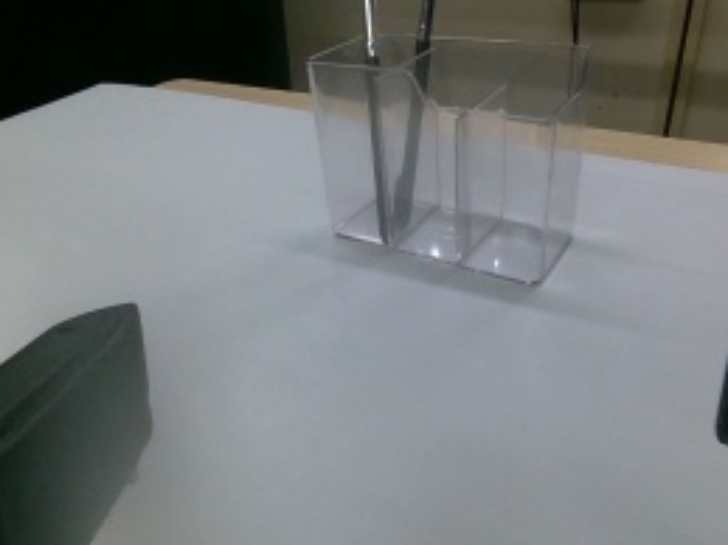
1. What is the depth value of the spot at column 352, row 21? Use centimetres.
169.2 centimetres
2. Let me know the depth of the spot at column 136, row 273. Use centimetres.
34.5 centimetres
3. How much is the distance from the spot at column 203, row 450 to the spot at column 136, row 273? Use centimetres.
14.8 centimetres
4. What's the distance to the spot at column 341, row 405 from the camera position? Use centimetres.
24.4 centimetres
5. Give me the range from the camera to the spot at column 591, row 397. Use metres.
0.234 metres
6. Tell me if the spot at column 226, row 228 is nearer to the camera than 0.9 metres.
Yep
